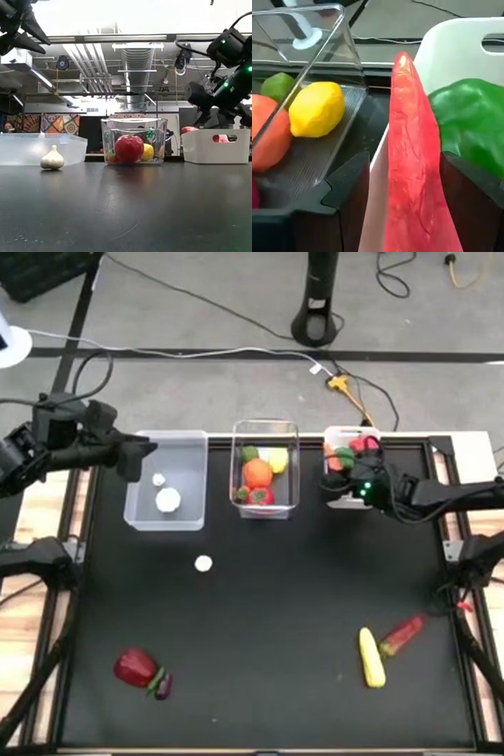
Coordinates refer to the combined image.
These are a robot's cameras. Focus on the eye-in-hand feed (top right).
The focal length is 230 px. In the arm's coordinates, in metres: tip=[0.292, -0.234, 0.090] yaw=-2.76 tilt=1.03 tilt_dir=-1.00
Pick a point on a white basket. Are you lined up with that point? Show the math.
White basket: pixel (460, 48)
Going straight down, the gripper lands at: (413, 168)
Gap right in the image ≈ 0.042 m
Gap up in the image ≈ 0.116 m
Image right, in the arm's axes = (cos(yaw), sin(yaw)) = (cos(-2.76), sin(-2.76)) = (-0.928, -0.372)
Image up, in the arm's axes = (-sin(yaw), cos(yaw)) = (0.372, -0.928)
Move = gap right × image right + gap up × image up = 0.042 × (-0.928, -0.372) + 0.116 × (0.372, -0.928) = (0.004, -0.123) m
Goal = tip + move = (0.292, -0.234) + (0.004, -0.123) = (0.296, -0.357) m
Distance to move = √(0.004² + (-0.123)²) = 0.123 m
Lined up (within 0.02 m)? 0.123 ≥ 0.02, so no
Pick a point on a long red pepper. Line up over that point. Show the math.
Long red pepper: pixel (407, 105)
Going straight down, the gripper lands at: (413, 168)
Gap right in the image ≈ 0.001 m
Gap up in the image ≈ 0.033 m
Image right, in the arm's axes = (cos(yaw), sin(yaw)) = (cos(-2.76), sin(-2.76)) = (-0.928, -0.372)
Image up, in the arm's axes = (-sin(yaw), cos(yaw)) = (0.372, -0.928)
Move = gap right × image right + gap up × image up = 0.001 × (-0.928, -0.372) + 0.033 × (0.372, -0.928) = (0.011, -0.031) m
Goal = tip + move = (0.292, -0.234) + (0.011, -0.031) = (0.303, -0.265) m
Distance to move = √(0.011² + (-0.031)²) = 0.033 m
Already lined up (within 0.02 m)? 0.033 ≥ 0.02, so no
